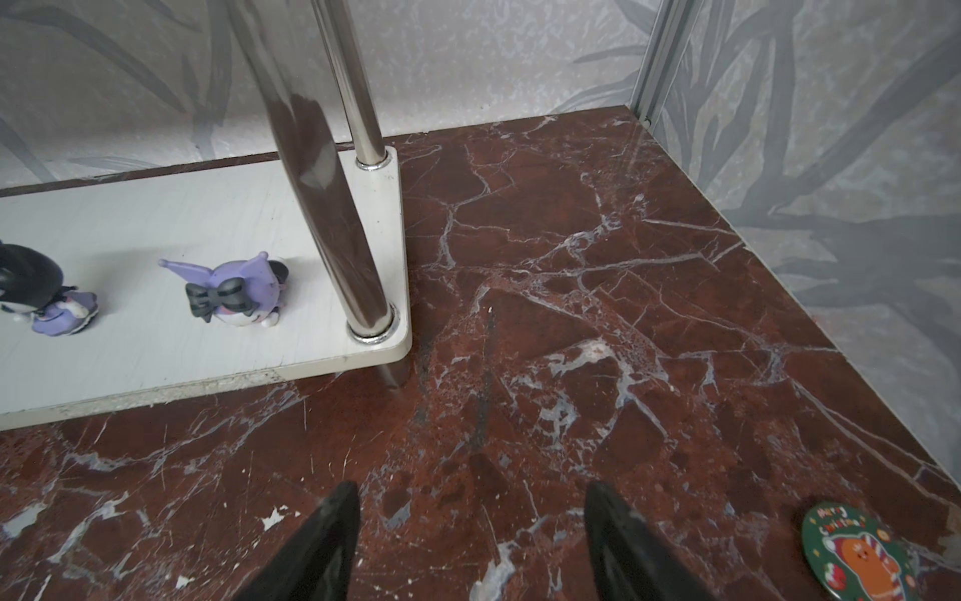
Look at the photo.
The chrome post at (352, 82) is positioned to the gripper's left.
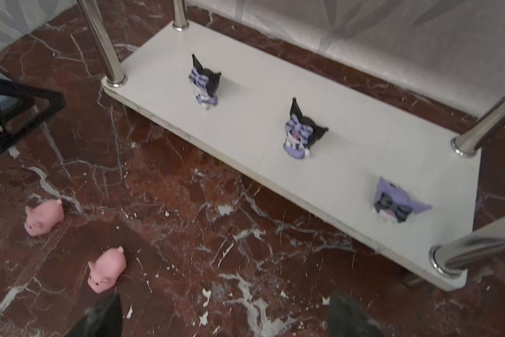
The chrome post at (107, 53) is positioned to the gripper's left.
